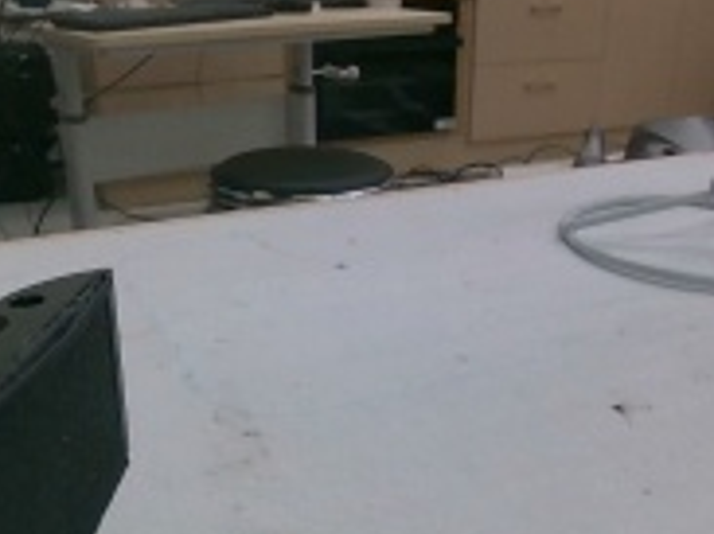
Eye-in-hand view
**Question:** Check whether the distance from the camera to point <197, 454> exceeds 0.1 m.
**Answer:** Yes

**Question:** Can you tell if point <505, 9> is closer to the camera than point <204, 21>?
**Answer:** No

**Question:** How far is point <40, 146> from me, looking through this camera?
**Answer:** 2.55 m

